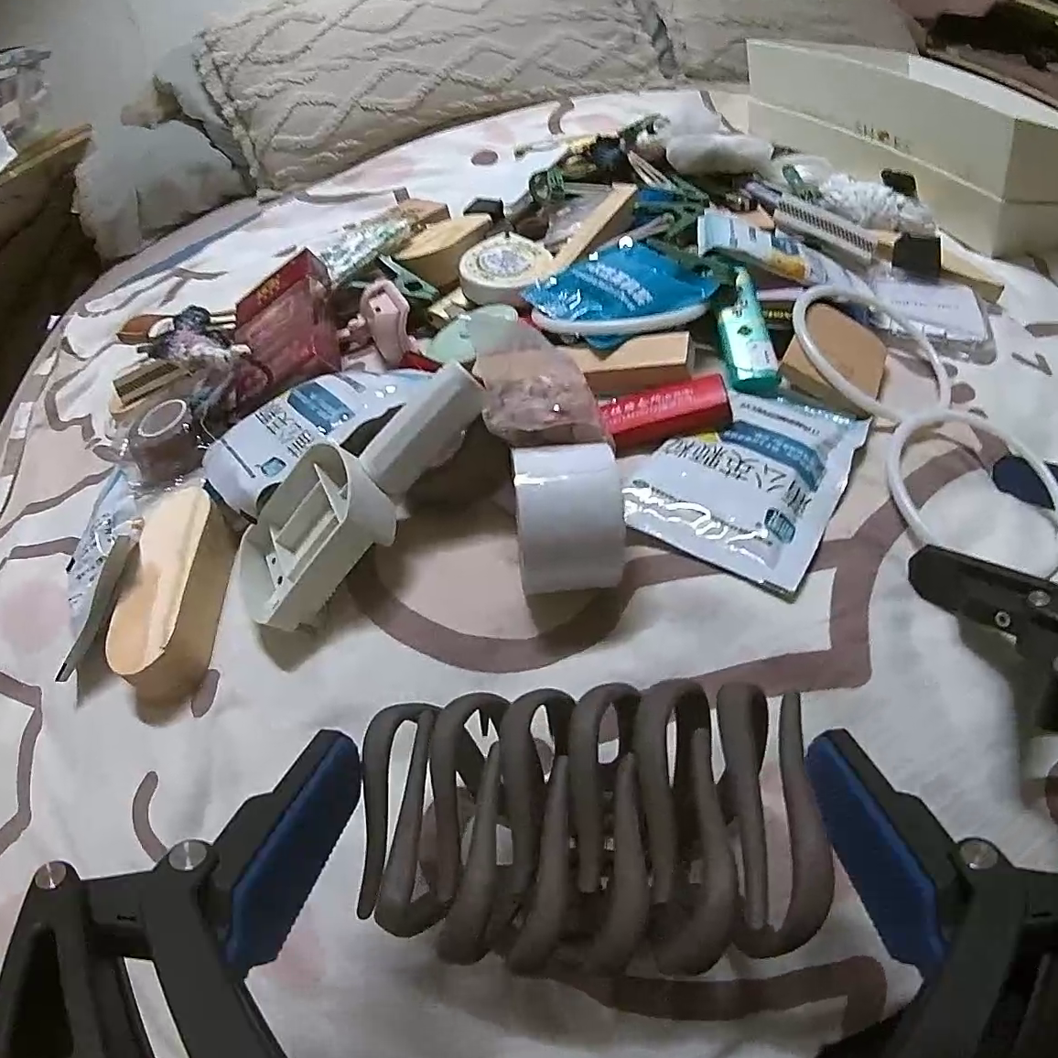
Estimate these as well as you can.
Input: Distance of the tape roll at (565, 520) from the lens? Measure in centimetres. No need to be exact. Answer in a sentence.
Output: In camera coordinates, the tape roll at (565, 520) has a depth of 15 cm.
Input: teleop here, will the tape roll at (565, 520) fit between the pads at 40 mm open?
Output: yes
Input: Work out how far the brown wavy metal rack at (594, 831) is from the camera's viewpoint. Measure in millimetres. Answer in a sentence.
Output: From the viewpoint of this photo, the brown wavy metal rack at (594, 831) is 97 mm away.
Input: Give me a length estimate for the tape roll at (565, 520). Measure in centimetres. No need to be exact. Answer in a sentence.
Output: The longest measurement of the tape roll at (565, 520) is around 4 cm.
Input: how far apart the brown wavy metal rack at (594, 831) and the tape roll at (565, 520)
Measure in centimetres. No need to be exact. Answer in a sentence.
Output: The real-world distance between the brown wavy metal rack at (594, 831) and the tape roll at (565, 520) is approximately 8 cm.
